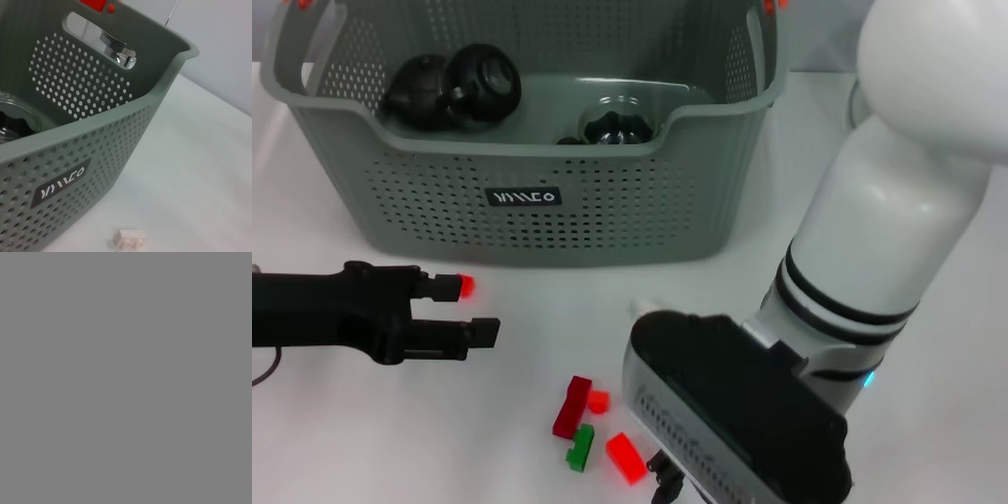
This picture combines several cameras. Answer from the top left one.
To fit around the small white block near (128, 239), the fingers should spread 2.1 cm.
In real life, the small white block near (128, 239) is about 3.4 cm long.
